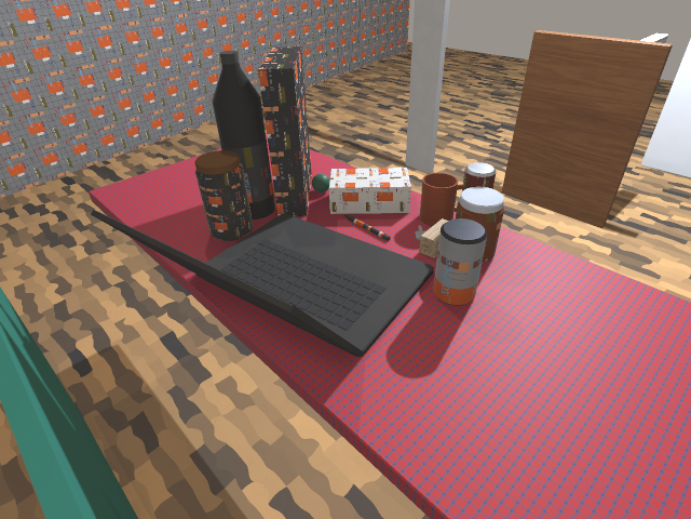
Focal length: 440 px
Question: Is point (441, 269) out past 55 inches from the camera? Write 1 for yes and 0 for no.
Answer: 0

Question: Say which is more distant from the camera: the box near (369, 190) or the laptop near (309, 278).
Answer: The box

Question: So which is further, point (1, 493) or point (374, 204)?
Answer: Point (1, 493)

Question: Give an estimate of the distance between the bottle near (244, 132) and the laptop near (309, 278).
Answer: Approximately 11.9 inches

Question: camera to point (153, 350) longer than camera to the bottle near (244, 132)? Write 1 for yes and 0 for no.
Answer: 1

